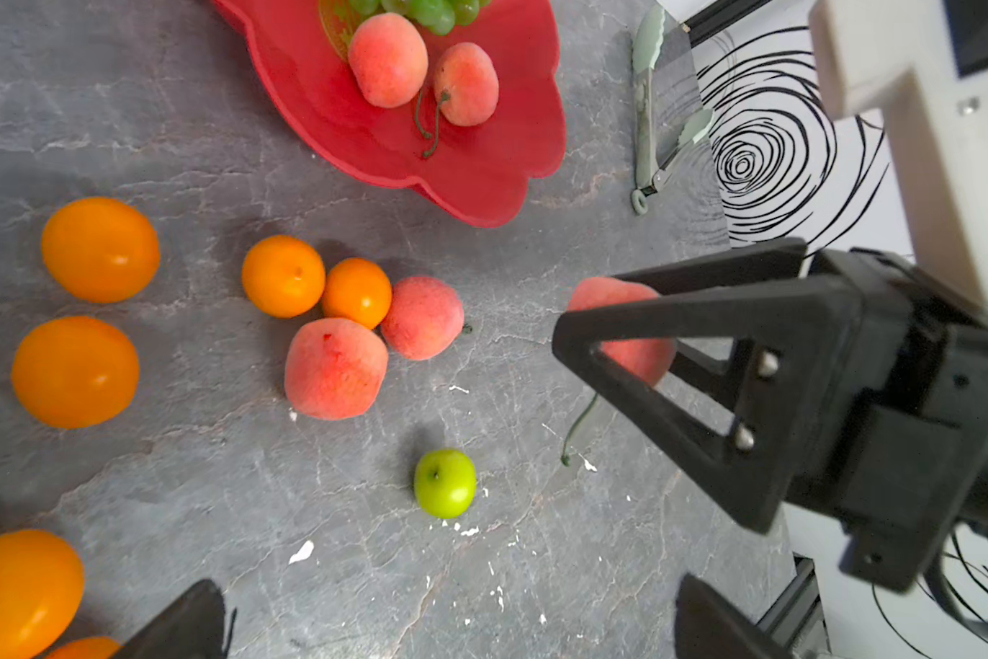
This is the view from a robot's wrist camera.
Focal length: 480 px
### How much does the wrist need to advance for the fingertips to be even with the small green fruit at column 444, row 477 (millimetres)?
114 millimetres

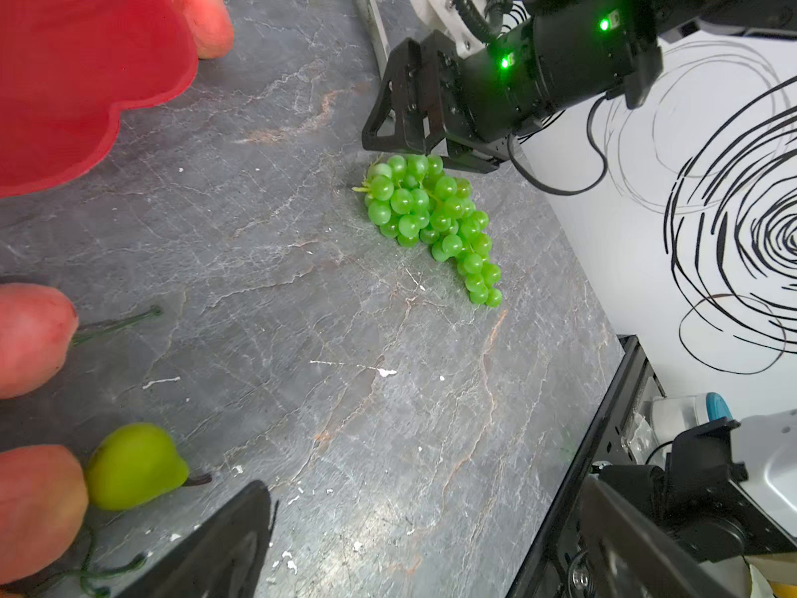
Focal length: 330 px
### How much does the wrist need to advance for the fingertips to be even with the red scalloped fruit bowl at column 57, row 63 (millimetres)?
154 millimetres

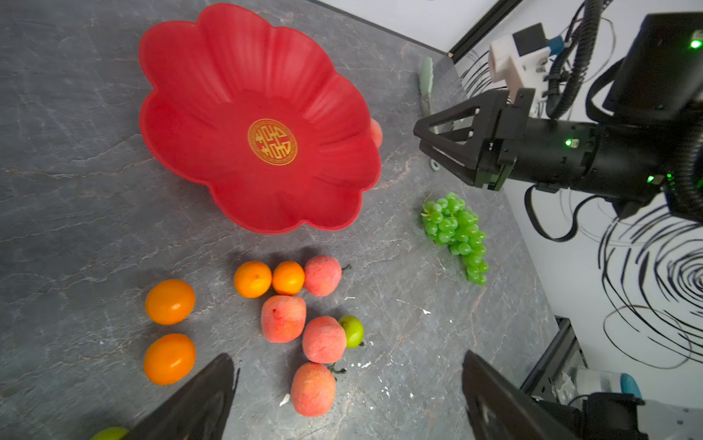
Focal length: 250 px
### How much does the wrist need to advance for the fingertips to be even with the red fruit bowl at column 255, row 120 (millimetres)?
256 millimetres

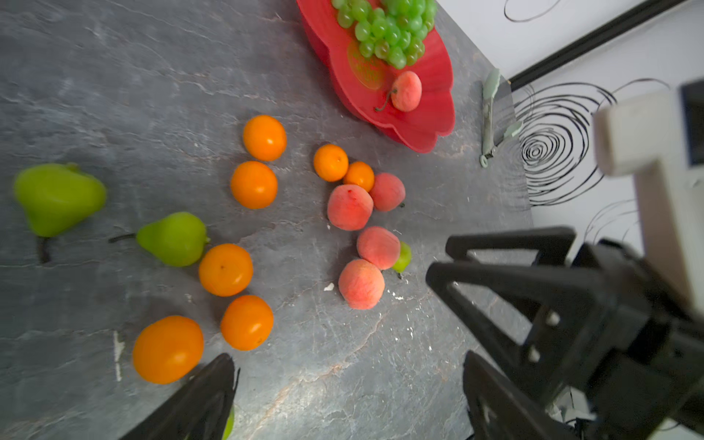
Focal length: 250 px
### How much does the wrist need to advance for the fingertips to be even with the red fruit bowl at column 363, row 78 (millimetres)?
286 millimetres

